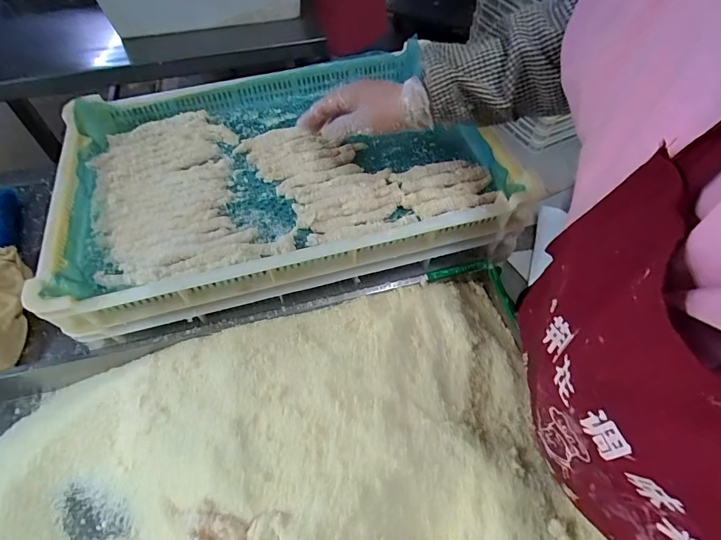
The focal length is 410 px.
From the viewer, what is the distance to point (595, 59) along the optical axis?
0.313 m

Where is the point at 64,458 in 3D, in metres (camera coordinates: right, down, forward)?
(-0.348, 0.222, 0.483)

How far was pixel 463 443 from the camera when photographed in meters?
0.432

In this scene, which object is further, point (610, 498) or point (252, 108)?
point (252, 108)

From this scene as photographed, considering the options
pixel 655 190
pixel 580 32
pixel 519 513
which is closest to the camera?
pixel 655 190

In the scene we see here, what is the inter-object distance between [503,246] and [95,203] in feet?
1.855

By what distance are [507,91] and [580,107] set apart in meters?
0.103

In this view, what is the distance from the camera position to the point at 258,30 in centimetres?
108.1

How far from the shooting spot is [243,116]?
67.6cm

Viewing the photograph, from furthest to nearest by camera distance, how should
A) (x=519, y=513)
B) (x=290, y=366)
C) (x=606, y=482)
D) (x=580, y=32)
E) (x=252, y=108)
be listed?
(x=252, y=108), (x=290, y=366), (x=519, y=513), (x=580, y=32), (x=606, y=482)

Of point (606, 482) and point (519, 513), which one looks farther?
point (519, 513)

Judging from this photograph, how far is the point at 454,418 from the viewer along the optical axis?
45.4 centimetres

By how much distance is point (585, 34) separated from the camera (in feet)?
1.083

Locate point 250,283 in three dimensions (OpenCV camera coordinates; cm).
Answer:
(-12.9, 1.5, 48.2)

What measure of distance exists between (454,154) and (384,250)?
0.205 m

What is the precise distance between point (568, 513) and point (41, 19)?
5.463ft

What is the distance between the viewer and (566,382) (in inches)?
9.95

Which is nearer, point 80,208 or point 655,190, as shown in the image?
point 655,190

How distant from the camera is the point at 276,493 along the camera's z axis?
41.8 cm

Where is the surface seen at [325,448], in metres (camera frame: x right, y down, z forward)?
(-0.036, 0.187, 0.431)

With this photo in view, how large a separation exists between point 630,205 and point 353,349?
0.328m

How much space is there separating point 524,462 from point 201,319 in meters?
0.398

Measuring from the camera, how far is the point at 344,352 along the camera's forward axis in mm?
490
